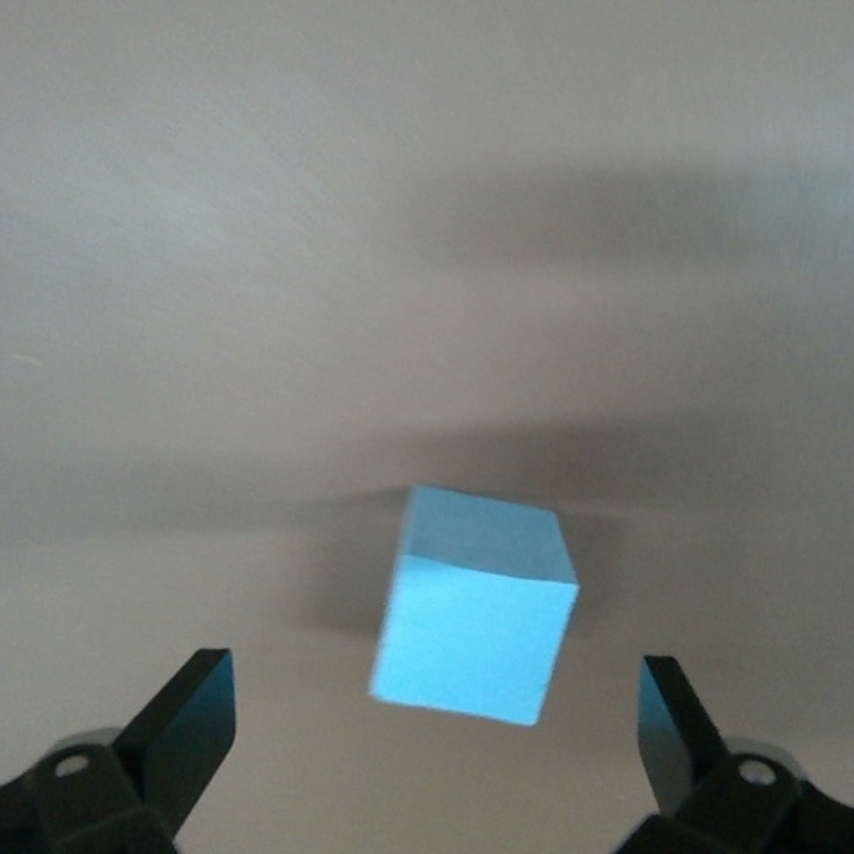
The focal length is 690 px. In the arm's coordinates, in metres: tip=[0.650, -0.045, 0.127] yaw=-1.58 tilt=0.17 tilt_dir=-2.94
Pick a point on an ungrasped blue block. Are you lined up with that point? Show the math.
Ungrasped blue block: pixel (484, 586)
Spot straight below the gripper: (441, 574)
Offset right in the image: about 0.014 m
Offset up in the image: about -0.005 m
Image right, in the arm's axes = (cos(yaw), sin(yaw)) = (cos(-1.58), sin(-1.58)) = (-0.009, -1.000)
Image up, in the arm's axes = (-sin(yaw), cos(yaw)) = (1.000, -0.009)
Move = offset right * image right + offset up * image up = 0.014 * (-0.009, -1.000) + (-0.005) * (1.000, -0.009) = (-0.005, -0.014) m
Target = tip + move = (0.650, -0.045) + (-0.005, -0.014) = (0.645, -0.059) m
Length of the move = sqrt((-0.005)^2 + (-0.014)^2) = 0.015 m
Lined up (within 0.02 m)? 0.015 < 0.02, so yes
